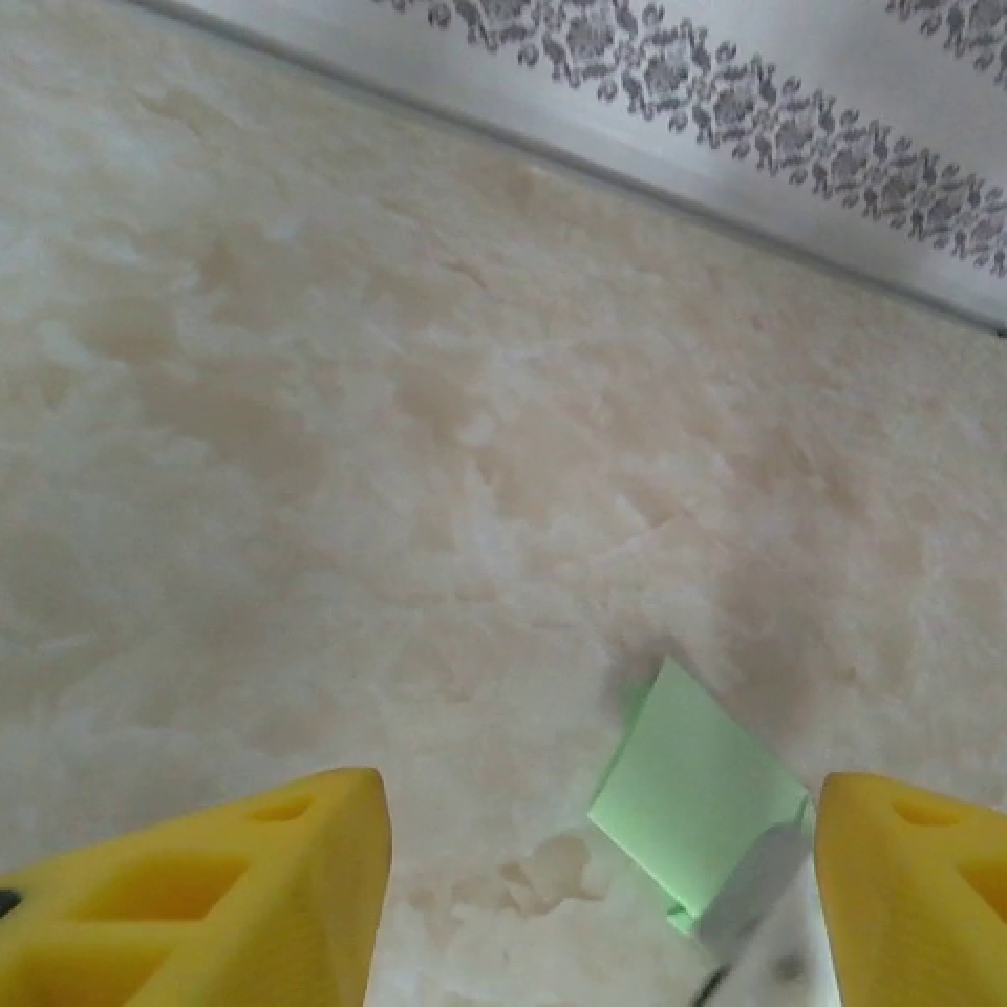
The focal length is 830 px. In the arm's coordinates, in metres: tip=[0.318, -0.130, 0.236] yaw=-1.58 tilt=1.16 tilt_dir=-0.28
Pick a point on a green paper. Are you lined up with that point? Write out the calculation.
Green paper: pixel (691, 787)
Spot straight below the gripper: (212, 989)
Error right in the image ≈ 0.180 m
Error up in the image ≈ 0.090 m
Image right, in the arm's axes = (cos(yaw), sin(yaw)) = (cos(-1.58), sin(-1.58)) = (-0.009, -1.000)
Image up, in the arm's axes = (-sin(yaw), cos(yaw)) = (1.000, -0.009)
Move = error right * image right + error up * image up = 0.180 * (-0.009, -1.000) + 0.090 * (1.000, -0.009) = (0.088, -0.181) m
Goal = tip + move = (0.318, -0.130) + (0.088, -0.181) = (0.406, -0.311) m
Length of the move = sqrt(0.088^2 + (-0.181)^2) = 0.201 m
Lined up (within 0.02 m)? 0.201 >= 0.02, so no
